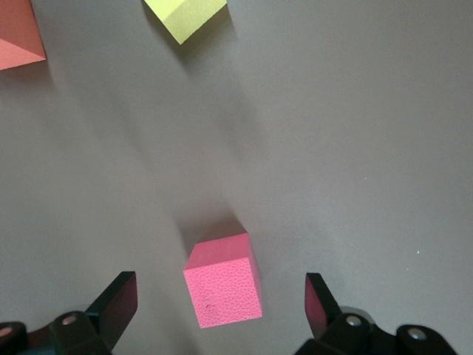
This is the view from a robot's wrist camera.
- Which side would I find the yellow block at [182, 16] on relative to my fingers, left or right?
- Left
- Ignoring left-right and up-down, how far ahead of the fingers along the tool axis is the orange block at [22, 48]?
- 4.3 inches
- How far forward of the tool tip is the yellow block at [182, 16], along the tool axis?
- 3.5 inches
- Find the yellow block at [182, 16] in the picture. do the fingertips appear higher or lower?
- Lower
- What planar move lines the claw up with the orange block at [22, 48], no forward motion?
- Left 7.3 inches, up 6.8 inches
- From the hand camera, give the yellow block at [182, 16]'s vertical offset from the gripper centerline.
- Up 7.5 inches
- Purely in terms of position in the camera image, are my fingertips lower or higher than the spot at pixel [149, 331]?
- Higher
